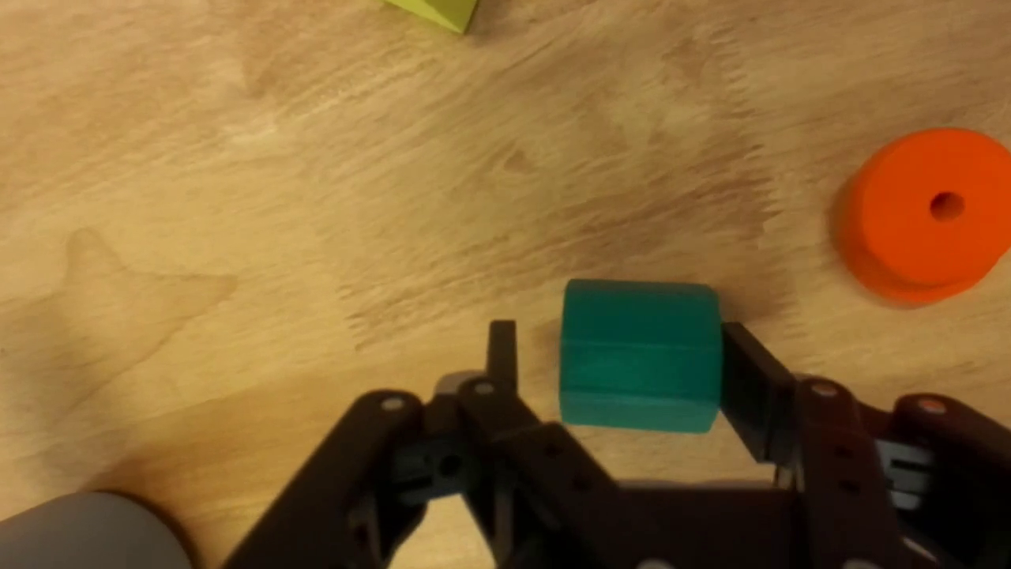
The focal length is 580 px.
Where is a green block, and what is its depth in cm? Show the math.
Pixel: (640, 356)
Edges: (560, 352), (722, 359)
Size in the image = √((722 - 560)² + (359 - 352)²) = 162 px
Physical size ≈ 3.8 cm
Distance from the camera = focal length × physical size / size in the image = 580 × 3.8 / 162 = 13.6 cm
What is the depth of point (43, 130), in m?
0.20
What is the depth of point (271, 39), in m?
0.18
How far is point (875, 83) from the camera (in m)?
0.15
